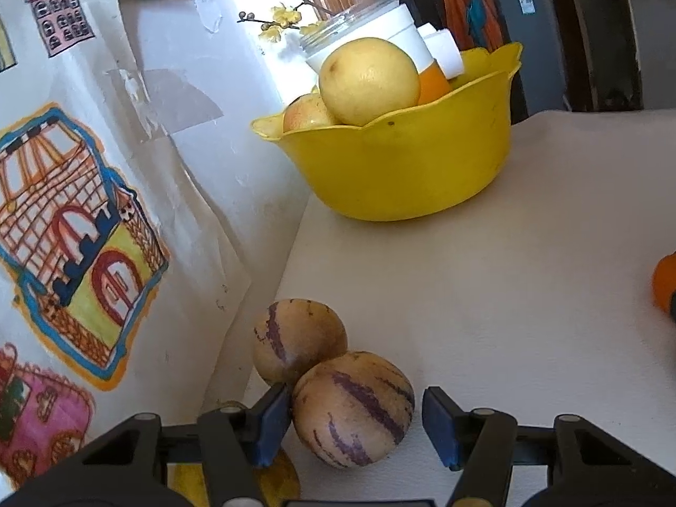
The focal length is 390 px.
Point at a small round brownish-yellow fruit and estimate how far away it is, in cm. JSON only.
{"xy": [354, 401], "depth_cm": 13.5}
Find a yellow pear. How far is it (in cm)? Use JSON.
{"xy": [367, 80], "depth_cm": 18.1}
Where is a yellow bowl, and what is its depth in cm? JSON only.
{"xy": [416, 161], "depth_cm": 22.9}
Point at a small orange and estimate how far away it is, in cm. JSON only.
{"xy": [674, 268], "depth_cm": 13.9}
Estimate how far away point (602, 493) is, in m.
0.055
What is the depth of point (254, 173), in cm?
28.5
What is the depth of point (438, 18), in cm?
56.0
